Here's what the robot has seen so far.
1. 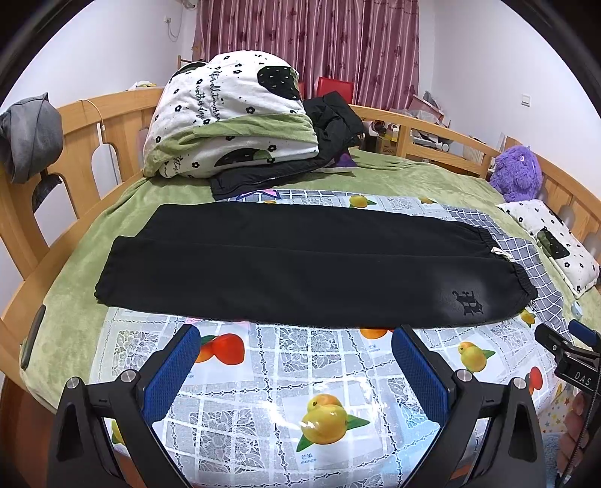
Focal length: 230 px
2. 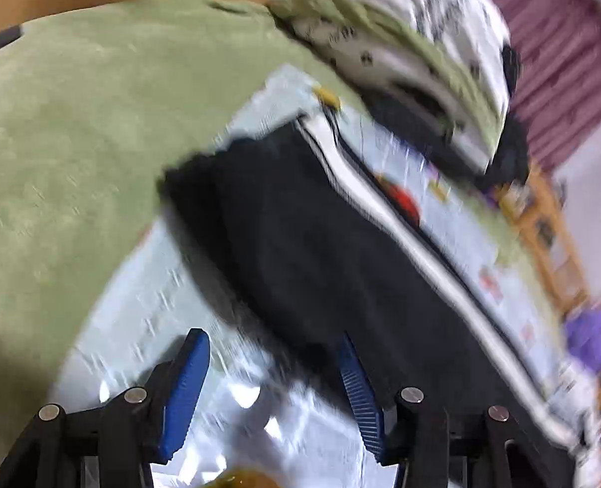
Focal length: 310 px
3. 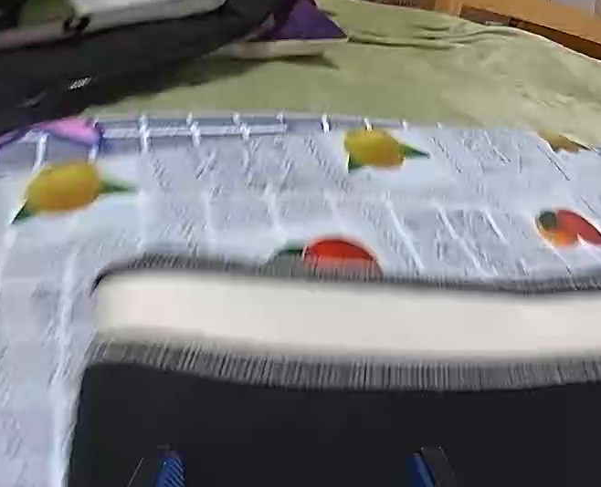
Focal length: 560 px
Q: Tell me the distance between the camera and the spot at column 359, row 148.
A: 0.457 m
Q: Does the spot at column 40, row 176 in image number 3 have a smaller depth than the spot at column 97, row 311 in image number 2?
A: No
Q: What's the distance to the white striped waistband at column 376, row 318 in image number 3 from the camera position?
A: 0.207 m
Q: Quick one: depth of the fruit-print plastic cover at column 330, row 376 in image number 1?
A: 0.258 m
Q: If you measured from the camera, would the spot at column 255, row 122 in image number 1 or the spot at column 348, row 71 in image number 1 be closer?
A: The spot at column 255, row 122 in image number 1
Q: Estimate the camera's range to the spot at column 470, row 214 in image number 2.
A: 0.643 m
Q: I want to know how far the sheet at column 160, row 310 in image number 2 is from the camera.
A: 0.109 m
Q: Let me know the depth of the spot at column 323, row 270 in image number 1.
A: 0.378 m
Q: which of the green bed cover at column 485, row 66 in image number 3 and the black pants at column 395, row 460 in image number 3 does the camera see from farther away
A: The green bed cover
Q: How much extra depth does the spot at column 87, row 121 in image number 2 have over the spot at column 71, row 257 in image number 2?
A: 0.035 m
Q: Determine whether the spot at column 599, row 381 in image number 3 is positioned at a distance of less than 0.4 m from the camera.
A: Yes
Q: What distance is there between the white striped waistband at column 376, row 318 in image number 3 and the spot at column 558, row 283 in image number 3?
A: 0.093 m
